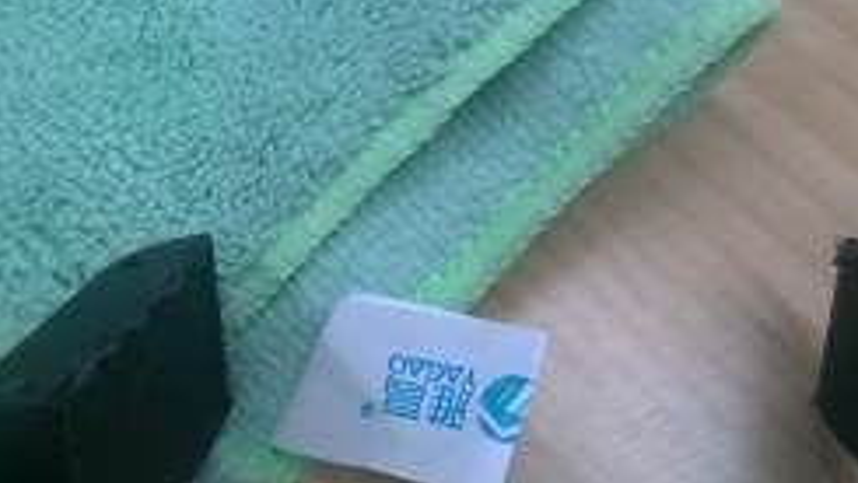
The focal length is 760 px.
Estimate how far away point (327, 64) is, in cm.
9.1
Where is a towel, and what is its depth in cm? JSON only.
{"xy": [306, 36], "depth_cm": 9.3}
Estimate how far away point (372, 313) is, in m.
0.086
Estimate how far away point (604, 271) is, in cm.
11.0
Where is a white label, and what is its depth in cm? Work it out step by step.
Pixel: (411, 404)
Edges: (311, 364), (525, 419)
Span in pixels = sqrt((525 - 311)^2 + (419 - 364)^2) = 221 px
True span ≈ 2.6 cm
Depth = focal length * true span / span in pixels = 760 * 2.6 / 221 = 8.9 cm
